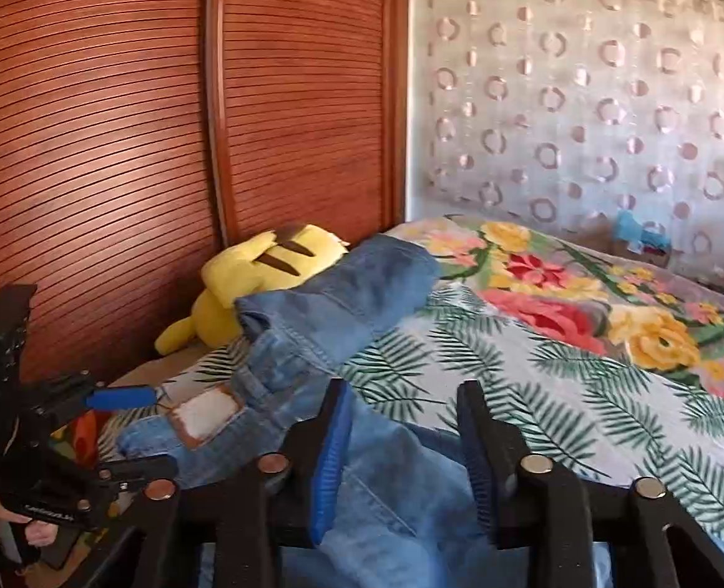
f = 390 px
From the viewpoint of this photo, the curtain at [595, 105] is 1.48 metres away.
From the viewpoint of this photo, point [671, 414] is 0.31 metres away.
From the viewpoint of this photo, the wooden wardrobe at [95, 117] is 0.63 metres away.
From the viewpoint of this photo, point [667, 236] is 1.45 metres away.
From the viewpoint of this photo, point [165, 186] is 0.82 metres away.
From the viewpoint of this photo, point [564, 44] is 1.43 metres away.
The depth of point [130, 267] is 0.81 metres.
The vector from point [564, 44] to point [553, 151] has a length of 0.57 metres.
